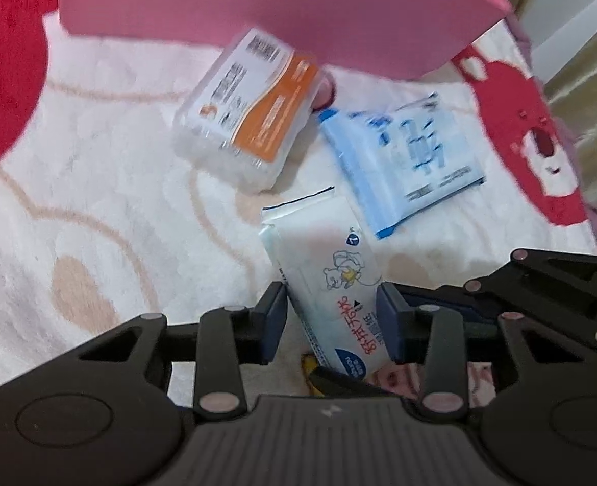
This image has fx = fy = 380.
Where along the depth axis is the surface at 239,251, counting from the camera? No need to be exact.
19 cm
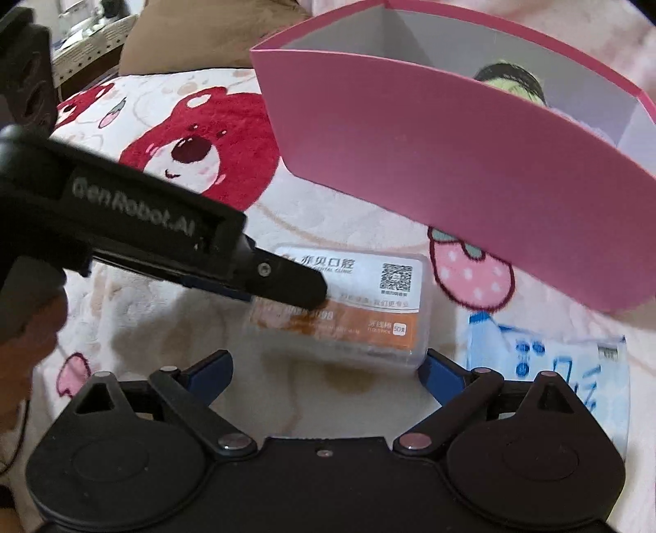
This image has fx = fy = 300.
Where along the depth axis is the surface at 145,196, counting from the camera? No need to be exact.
7 cm
